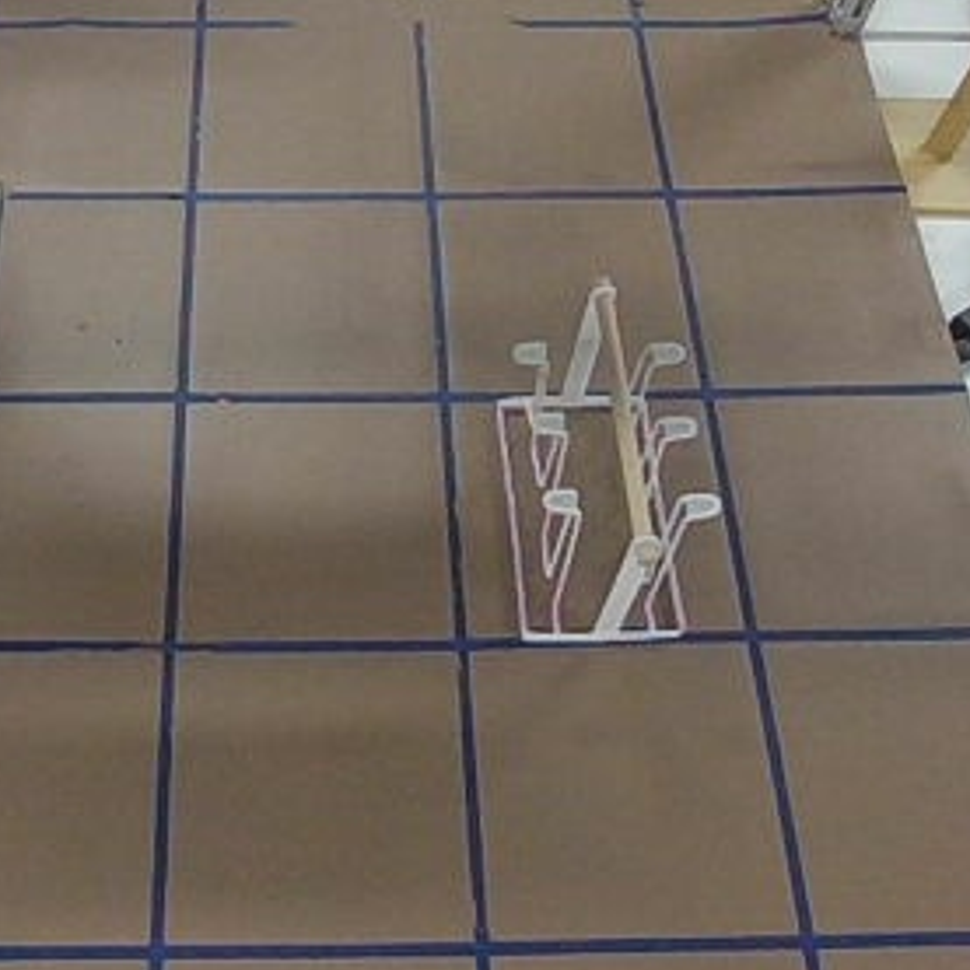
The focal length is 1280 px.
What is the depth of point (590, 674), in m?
1.050
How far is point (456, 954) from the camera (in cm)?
94.4
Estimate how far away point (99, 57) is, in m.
1.393
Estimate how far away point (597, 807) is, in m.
0.997
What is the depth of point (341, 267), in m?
1.255
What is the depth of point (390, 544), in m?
1.110
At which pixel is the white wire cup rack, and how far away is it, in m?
(597, 527), 1.111 m
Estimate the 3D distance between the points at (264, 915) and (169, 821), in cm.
10.1
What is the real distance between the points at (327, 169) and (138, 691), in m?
0.578
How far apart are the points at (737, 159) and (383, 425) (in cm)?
48.9
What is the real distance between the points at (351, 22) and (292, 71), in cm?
9.9
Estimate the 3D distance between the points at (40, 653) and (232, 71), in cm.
67.8
